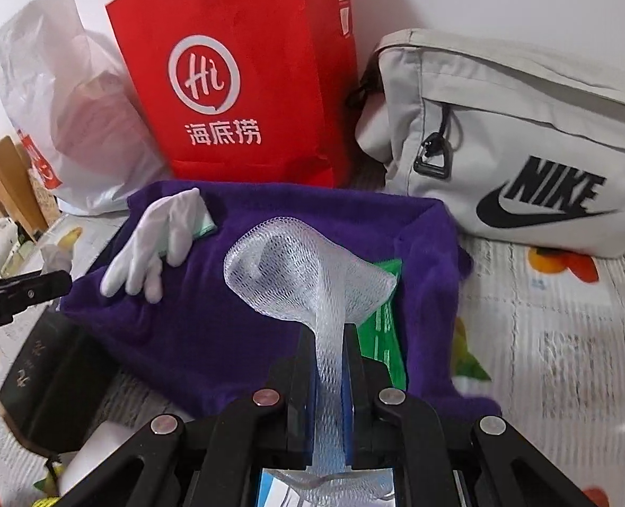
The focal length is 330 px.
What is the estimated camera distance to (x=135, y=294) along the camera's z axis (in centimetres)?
28.8

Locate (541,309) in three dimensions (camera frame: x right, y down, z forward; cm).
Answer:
(19.3, 4.9, 22.4)

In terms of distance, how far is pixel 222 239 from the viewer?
0.330 meters

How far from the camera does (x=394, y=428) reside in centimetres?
6.7

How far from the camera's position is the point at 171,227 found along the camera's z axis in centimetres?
30.6

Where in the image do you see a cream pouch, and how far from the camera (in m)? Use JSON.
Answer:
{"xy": [530, 144], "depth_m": 0.204}

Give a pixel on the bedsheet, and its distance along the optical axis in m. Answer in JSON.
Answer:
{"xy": [573, 355], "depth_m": 0.190}

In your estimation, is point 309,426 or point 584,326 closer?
point 309,426

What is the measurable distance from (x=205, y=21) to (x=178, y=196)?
0.586ft

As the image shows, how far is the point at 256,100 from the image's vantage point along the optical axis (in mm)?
272

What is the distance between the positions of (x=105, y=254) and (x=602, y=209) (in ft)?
1.626

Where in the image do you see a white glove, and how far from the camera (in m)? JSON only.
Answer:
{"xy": [155, 244], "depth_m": 0.289}

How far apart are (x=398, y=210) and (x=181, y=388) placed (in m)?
0.228

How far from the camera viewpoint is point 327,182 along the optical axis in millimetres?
321

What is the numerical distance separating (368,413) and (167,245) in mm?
285

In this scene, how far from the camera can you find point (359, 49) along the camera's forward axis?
315 mm

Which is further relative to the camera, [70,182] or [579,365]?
[70,182]

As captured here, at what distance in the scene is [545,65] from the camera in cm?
18.3

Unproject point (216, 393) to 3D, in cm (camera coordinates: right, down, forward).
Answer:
(-6.2, 8.9, 18.8)

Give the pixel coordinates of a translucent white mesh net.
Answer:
(302, 271)

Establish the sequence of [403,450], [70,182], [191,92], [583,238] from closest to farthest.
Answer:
[403,450], [583,238], [191,92], [70,182]
